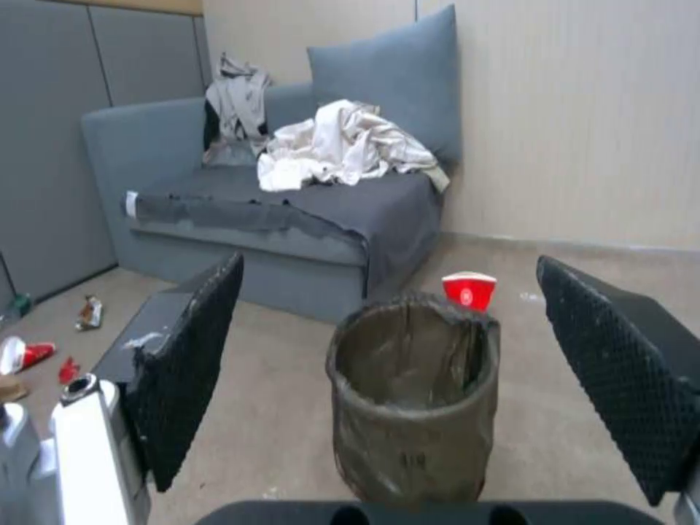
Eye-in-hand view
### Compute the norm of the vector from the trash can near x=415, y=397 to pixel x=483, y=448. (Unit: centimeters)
~19.3 cm

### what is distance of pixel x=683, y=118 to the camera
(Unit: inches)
~46.6 in

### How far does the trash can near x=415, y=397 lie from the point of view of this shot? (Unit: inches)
~25.6 in

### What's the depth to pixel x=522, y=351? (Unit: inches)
~36.8 in

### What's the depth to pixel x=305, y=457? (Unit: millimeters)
~731 mm

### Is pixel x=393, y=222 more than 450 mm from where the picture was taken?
yes

